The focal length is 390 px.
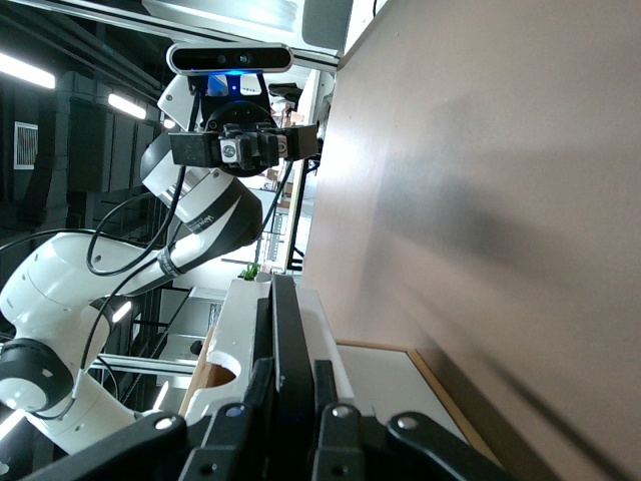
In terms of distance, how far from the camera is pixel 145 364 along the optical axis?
1.39m

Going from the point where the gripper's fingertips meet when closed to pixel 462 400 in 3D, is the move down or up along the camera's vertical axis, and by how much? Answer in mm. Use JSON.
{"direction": "down", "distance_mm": 65}

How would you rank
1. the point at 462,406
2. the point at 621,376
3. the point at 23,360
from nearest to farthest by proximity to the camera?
1. the point at 621,376
2. the point at 462,406
3. the point at 23,360

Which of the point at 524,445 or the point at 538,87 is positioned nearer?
the point at 524,445

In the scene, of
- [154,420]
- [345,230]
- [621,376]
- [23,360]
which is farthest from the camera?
[345,230]

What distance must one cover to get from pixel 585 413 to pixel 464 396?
0.11 meters

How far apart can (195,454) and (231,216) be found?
1.273 ft

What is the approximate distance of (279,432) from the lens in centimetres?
13.1

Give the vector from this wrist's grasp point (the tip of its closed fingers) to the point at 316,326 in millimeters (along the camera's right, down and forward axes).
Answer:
(7, -12, 56)

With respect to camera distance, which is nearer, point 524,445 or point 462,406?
point 524,445

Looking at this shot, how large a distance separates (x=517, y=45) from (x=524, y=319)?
213 millimetres

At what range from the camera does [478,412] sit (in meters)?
0.28

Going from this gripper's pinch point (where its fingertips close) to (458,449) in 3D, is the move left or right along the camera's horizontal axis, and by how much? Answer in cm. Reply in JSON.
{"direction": "right", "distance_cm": 4.6}

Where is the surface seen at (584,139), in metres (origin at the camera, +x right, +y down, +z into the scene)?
(0.152, -0.060, 0.224)

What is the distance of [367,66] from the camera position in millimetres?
840

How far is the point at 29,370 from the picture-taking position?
0.52 metres

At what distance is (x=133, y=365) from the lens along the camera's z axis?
1.38 meters

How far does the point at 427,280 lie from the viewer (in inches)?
15.73

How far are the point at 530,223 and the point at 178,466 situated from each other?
0.25 meters

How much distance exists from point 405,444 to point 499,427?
0.645ft

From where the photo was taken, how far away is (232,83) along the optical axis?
0.36 metres

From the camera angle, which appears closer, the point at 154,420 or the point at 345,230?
the point at 154,420

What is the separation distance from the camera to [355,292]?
664 mm

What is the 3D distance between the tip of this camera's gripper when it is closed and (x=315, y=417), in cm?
3.6

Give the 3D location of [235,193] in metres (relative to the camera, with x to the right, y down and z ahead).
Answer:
(-0.104, -0.057, 0.463)

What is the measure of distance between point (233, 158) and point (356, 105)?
62.1 cm

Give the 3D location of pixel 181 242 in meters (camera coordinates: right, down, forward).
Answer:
(-0.180, 0.000, 0.494)
